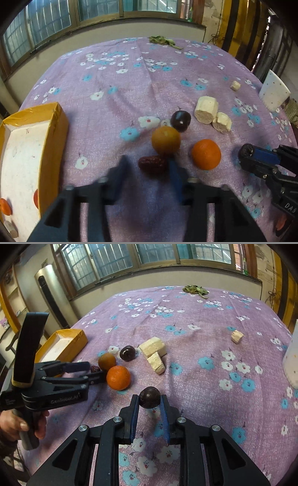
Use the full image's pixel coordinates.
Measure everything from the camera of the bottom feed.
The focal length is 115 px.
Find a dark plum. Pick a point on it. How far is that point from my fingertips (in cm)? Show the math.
Where the fingertips would meet: at (148, 399), depth ≈ 12.9 cm
Dark plum: at (149, 397), depth ≈ 11.2 cm
Forward = object depth - fingertip depth = 11.2 - 12.9 = -1.7 cm
Right of the fingertips ≈ 0.0 cm
Down from the fingertips ≈ -0.7 cm
Distance = √(forward² + right² + down²) = √((-1.7)² + 0.0² + (-0.7)²) = 1.8 cm
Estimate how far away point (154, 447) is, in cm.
10.5
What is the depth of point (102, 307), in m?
0.459
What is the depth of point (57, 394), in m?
0.088
